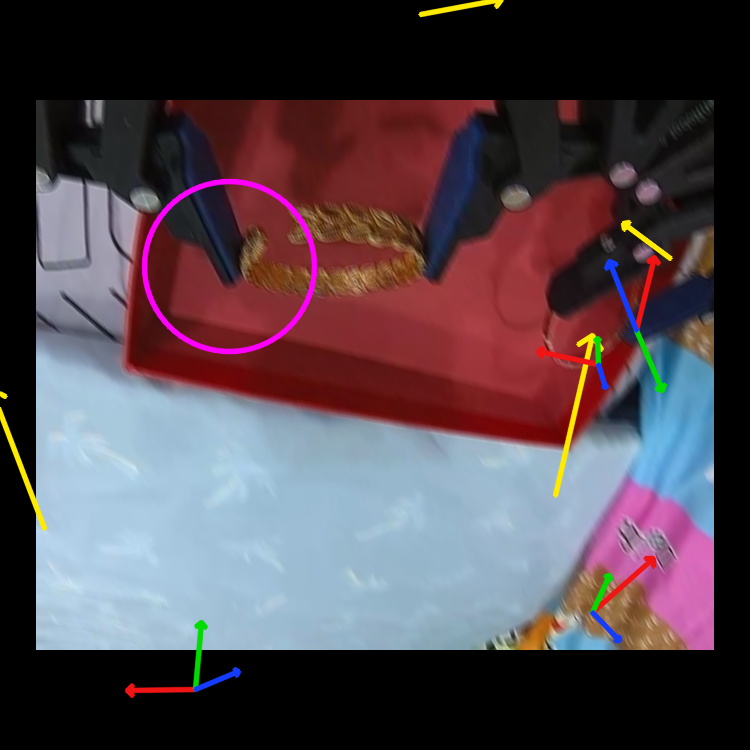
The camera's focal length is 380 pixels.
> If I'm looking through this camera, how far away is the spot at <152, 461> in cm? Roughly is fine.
Somewhere near 16 centimeters.
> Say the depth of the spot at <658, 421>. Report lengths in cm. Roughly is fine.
About 27 centimeters from the camera.
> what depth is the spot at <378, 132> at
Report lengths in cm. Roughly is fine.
It's roughly 14 centimeters from the lens.
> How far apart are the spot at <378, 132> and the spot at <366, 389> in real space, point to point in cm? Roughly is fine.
roughly 12 centimeters
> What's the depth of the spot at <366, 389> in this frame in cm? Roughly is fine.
It's 18 centimeters away.
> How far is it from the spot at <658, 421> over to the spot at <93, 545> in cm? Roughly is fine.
~45 centimeters
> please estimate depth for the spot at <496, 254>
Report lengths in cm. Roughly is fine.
Its depth is about 18 centimeters.
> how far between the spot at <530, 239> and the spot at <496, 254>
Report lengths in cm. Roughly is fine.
approx 2 centimeters
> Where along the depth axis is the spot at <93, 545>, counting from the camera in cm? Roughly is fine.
The camera is 18 centimeters from the spot at <93, 545>.
